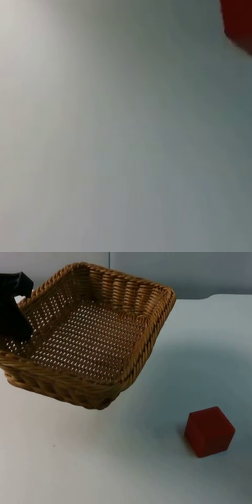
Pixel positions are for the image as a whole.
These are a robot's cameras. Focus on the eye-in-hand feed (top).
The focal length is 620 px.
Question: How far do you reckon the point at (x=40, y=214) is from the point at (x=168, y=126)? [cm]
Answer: Roughly 10.4 cm.

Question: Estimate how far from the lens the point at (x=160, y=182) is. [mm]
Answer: Roughly 363 mm.

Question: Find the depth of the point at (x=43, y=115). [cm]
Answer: Depth: 41.1 cm.

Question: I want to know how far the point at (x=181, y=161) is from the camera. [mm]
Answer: Maybe 358 mm.

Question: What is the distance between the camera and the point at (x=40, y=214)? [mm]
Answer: I'd estimate 403 mm.

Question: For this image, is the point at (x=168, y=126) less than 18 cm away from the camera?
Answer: no

